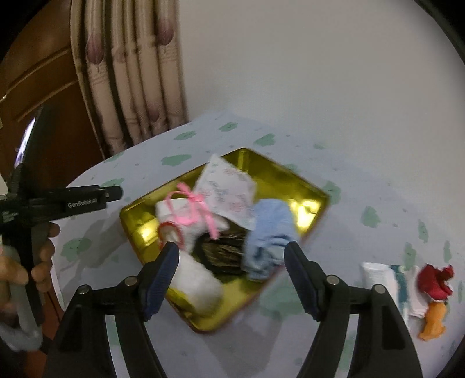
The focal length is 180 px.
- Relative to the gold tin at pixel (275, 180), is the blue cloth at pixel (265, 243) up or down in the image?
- down
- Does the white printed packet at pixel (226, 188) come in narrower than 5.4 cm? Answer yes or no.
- no
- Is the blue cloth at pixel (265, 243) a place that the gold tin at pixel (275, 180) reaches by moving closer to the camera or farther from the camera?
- closer
